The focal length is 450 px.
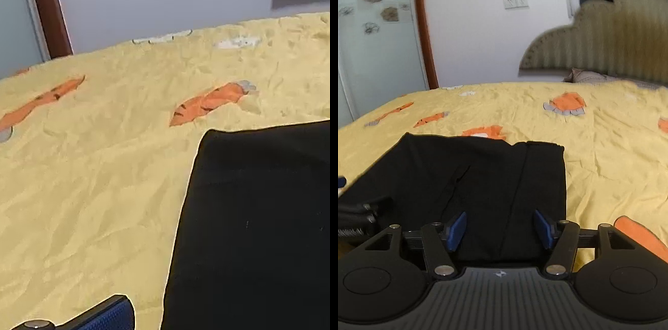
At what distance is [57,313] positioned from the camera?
0.636 feet

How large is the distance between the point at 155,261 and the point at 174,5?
1.301 meters

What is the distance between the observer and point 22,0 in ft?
4.454

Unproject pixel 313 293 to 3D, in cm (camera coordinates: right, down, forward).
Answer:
(4.8, 4.3, 14.0)

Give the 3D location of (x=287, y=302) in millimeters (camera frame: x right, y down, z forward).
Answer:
(39, 45, 140)

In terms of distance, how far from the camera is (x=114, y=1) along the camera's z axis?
1430 mm

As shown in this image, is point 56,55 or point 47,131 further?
point 56,55

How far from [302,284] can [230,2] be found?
1319 millimetres

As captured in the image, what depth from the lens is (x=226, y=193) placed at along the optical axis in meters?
0.217

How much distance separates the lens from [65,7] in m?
1.474

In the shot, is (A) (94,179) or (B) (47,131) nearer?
(A) (94,179)

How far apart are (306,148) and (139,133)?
169mm

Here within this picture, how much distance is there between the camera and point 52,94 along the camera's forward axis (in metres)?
0.561

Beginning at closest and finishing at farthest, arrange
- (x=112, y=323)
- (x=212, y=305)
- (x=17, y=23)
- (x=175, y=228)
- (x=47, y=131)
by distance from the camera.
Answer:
1. (x=112, y=323)
2. (x=212, y=305)
3. (x=175, y=228)
4. (x=47, y=131)
5. (x=17, y=23)

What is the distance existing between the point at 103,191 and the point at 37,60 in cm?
126.1

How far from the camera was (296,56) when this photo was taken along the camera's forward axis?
17.96 inches

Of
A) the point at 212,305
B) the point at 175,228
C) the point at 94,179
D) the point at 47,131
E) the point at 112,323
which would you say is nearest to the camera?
the point at 112,323

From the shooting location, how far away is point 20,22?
1346mm

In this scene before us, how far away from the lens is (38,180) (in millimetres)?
334

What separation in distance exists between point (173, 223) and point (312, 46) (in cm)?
33.8

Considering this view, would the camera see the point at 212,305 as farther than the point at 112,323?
Yes

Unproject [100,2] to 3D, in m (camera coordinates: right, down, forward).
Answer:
(-0.237, -0.533, 1.443)

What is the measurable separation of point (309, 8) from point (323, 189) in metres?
1.244
